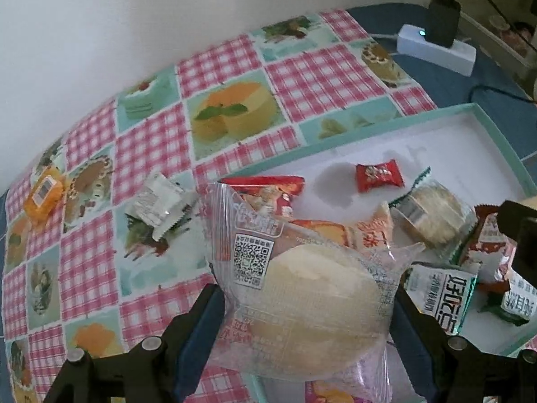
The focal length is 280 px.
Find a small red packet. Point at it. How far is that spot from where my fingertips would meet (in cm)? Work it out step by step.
Where the fingertips would meet: at (300, 288), depth ≈ 13.1 cm
Small red packet: at (384, 174), depth ≈ 24.1 cm
Forward = object depth - fingertip depth = 24.1 - 13.1 = 11.0 cm
Right of the fingertips ≈ 7.5 cm
Down from the fingertips ≈ -7.3 cm
Distance = √(forward² + right² + down²) = √(11.0² + 7.5² + (-7.3)²) = 15.2 cm
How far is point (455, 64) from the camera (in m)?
0.301
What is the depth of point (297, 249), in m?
0.103
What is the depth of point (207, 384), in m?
0.201
